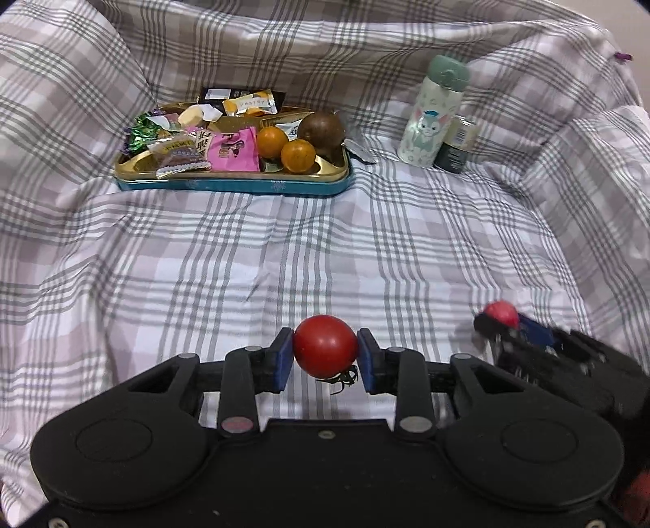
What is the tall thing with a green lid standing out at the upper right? It is a pale bottle with a cartoon animal design on it.
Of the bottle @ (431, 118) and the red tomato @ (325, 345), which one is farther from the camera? the bottle
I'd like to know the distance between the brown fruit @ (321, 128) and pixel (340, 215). 11.9 cm
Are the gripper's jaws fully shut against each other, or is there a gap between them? Partly open, with a gap
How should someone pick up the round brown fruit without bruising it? Gently, with a light grip
